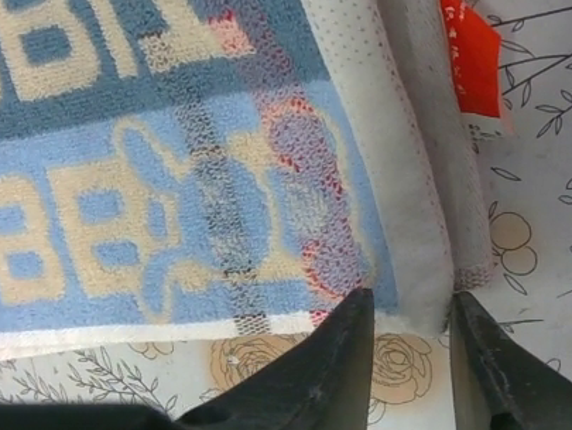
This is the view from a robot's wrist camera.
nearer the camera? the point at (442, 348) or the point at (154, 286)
point at (442, 348)
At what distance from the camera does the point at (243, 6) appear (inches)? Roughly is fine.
6
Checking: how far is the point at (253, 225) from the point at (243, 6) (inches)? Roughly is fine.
2
